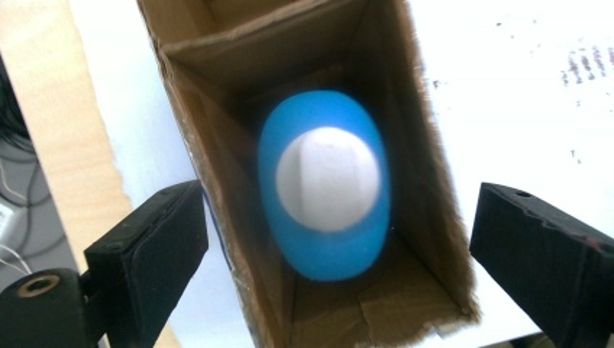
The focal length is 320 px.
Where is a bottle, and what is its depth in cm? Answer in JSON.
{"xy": [326, 180], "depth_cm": 9.5}
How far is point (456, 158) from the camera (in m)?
0.289
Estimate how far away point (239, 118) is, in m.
0.228
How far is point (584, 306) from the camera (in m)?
0.062
